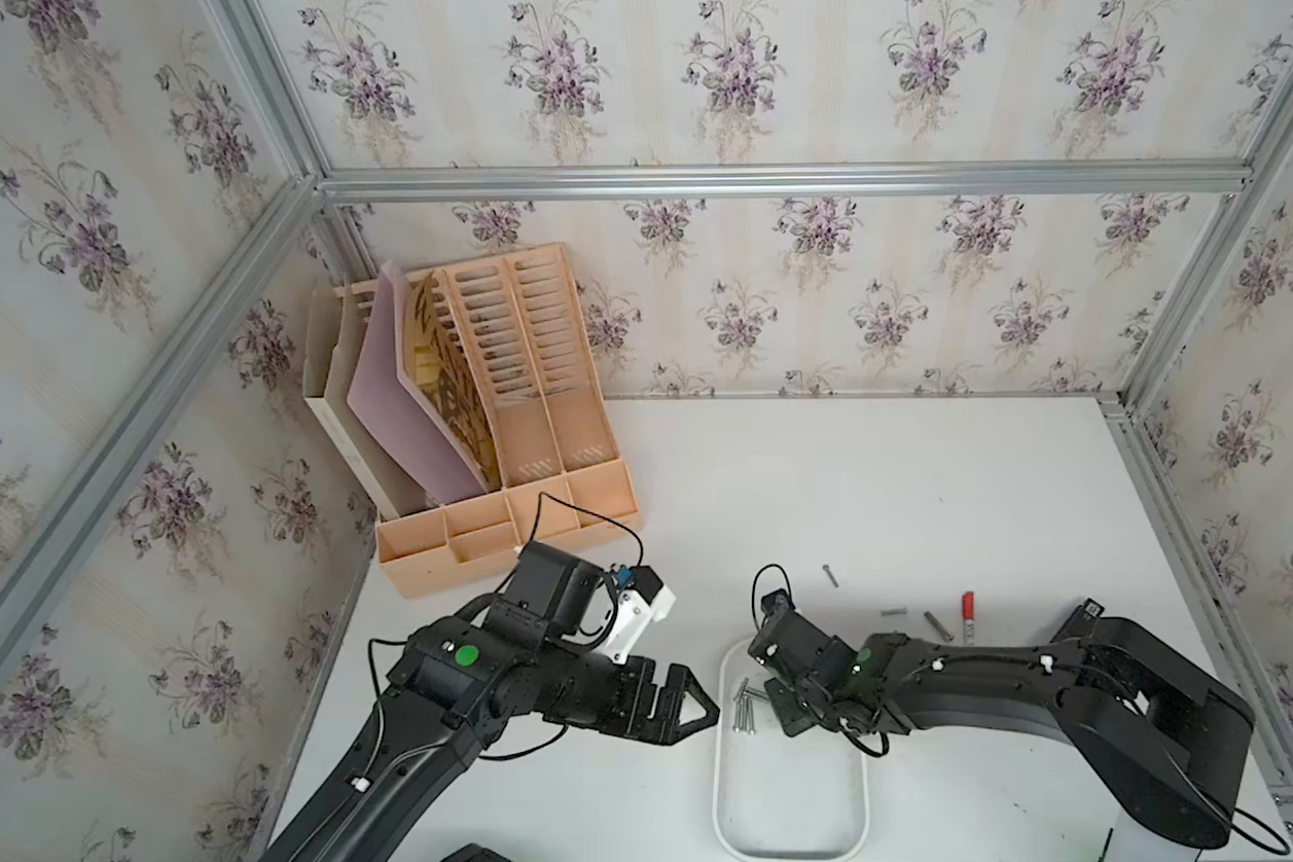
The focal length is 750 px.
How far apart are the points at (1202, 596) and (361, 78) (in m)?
1.258
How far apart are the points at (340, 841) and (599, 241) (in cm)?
83.3
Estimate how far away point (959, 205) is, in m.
1.030
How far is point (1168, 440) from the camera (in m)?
1.205
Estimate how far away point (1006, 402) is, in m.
1.246
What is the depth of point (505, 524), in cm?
98.9
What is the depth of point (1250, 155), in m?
0.958
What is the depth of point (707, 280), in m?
1.116
